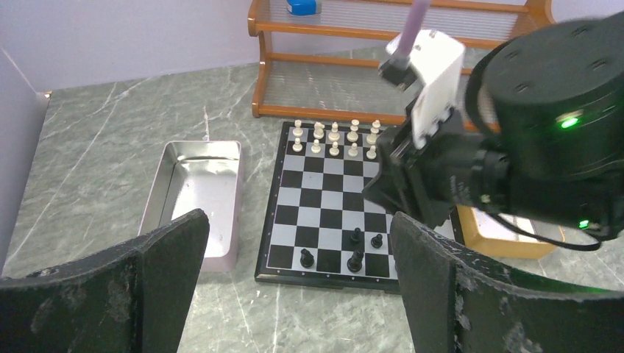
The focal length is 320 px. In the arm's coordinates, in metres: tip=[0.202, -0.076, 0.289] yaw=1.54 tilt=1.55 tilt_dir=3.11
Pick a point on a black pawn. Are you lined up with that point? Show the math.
Black pawn: at (354, 264)
Going straight down, the gripper lands at: (291, 339)
Offset right in the picture ≈ 0.076 m
Offset up in the picture ≈ 0.085 m
Picture right, in the arm's axes = (cos(yaw), sin(yaw)) = (cos(1.54), sin(1.54)) = (0.031, 1.000)
Picture up, in the arm's axes = (-sin(yaw), cos(yaw)) = (-1.000, 0.031)
Move = offset right × picture right + offset up × picture up = 0.076 × (0.031, 1.000) + 0.085 × (-1.000, 0.031) = (-0.083, 0.079) m
New position = tip + move = (0.202, -0.076) + (-0.083, 0.079) = (0.119, 0.003) m
Distance to move = √((-0.083)² + 0.079²) = 0.115 m
Lined up (within 0.02 m)? 0.115 ≥ 0.02, so no
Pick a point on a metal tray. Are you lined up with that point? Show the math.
Metal tray: at (198, 182)
Going straight down, the gripper lands at: (291, 339)
Offset right in the picture ≈ -0.158 m
Offset up in the picture ≈ 0.224 m
Picture right, in the arm's axes = (cos(yaw), sin(yaw)) = (cos(1.54), sin(1.54)) = (0.031, 1.000)
Picture up, in the arm's axes = (-sin(yaw), cos(yaw)) = (-1.000, 0.031)
Move = offset right × picture right + offset up × picture up = -0.158 × (0.031, 1.000) + 0.224 × (-1.000, 0.031) = (-0.229, -0.151) m
New position = tip + move = (0.202, -0.076) + (-0.229, -0.151) = (-0.027, -0.227) m
Distance to move = √((-0.229)² + (-0.151)²) = 0.274 m
Lined up (within 0.02 m)? 0.274 ≥ 0.02, so no
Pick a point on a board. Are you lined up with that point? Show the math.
Board: at (319, 207)
Going straight down, the gripper lands at: (291, 339)
Offset right in the picture ≈ 0.033 m
Offset up in the picture ≈ 0.173 m
Picture right, in the arm's axes = (cos(yaw), sin(yaw)) = (cos(1.54), sin(1.54)) = (0.031, 1.000)
Picture up, in the arm's axes = (-sin(yaw), cos(yaw)) = (-1.000, 0.031)
Move = offset right × picture right + offset up × picture up = 0.033 × (0.031, 1.000) + 0.173 × (-1.000, 0.031) = (-0.172, 0.038) m
New position = tip + move = (0.202, -0.076) + (-0.172, 0.038) = (0.030, -0.038) m
Distance to move = √((-0.172)² + 0.038²) = 0.176 m
Lined up (within 0.02 m)? 0.176 ≥ 0.02, so no
